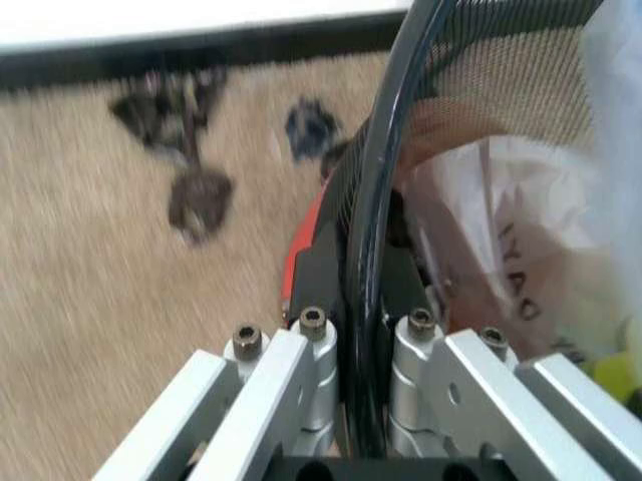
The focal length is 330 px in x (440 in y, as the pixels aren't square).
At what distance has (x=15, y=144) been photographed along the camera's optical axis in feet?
1.124

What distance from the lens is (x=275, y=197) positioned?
38.2 cm

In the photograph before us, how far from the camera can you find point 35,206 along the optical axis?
33.5cm

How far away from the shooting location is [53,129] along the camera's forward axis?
0.351 meters

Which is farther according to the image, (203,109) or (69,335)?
(203,109)

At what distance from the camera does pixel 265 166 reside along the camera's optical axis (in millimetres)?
388

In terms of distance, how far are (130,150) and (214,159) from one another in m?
0.092

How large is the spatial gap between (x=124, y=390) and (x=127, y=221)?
0.429 ft

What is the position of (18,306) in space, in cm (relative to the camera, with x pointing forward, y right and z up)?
(31.3, -29.5, -4.6)

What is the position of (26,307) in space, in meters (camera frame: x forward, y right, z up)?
(0.314, -0.289, -0.047)

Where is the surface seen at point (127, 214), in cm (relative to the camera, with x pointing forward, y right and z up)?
(34.9, -20.8, 2.3)

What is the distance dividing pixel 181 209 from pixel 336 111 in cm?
21.2

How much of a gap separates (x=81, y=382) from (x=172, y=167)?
0.186 m

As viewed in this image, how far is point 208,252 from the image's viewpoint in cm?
35.5

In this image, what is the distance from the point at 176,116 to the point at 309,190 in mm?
170

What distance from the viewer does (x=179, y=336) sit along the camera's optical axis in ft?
1.088

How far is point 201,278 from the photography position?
34.8 centimetres

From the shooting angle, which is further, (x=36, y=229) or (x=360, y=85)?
(x=360, y=85)

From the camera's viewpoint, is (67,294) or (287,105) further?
(287,105)

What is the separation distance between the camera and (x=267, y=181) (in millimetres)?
384

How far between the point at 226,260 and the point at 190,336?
0.229ft
